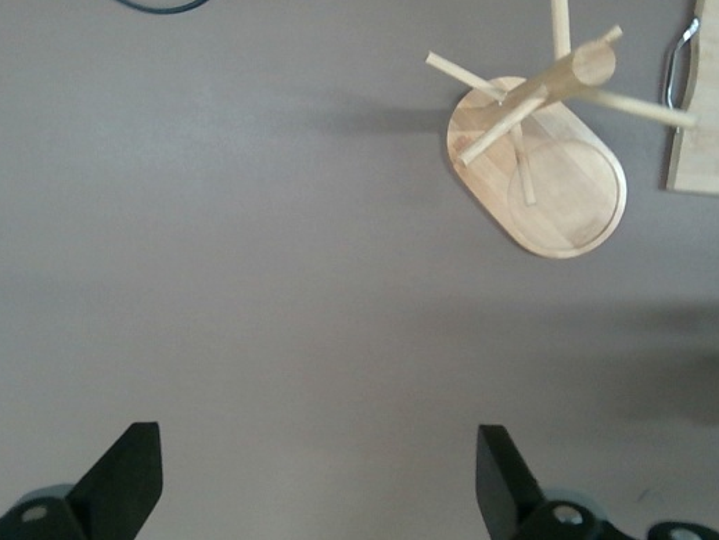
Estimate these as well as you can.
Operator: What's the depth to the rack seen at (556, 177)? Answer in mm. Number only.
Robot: 579
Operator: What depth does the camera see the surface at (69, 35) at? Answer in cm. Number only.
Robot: 57.6
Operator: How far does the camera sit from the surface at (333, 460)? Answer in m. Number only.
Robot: 0.648
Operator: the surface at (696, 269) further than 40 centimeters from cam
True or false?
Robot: true
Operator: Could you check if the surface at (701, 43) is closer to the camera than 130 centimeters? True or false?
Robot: true
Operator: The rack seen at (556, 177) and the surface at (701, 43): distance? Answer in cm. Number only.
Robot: 19.7
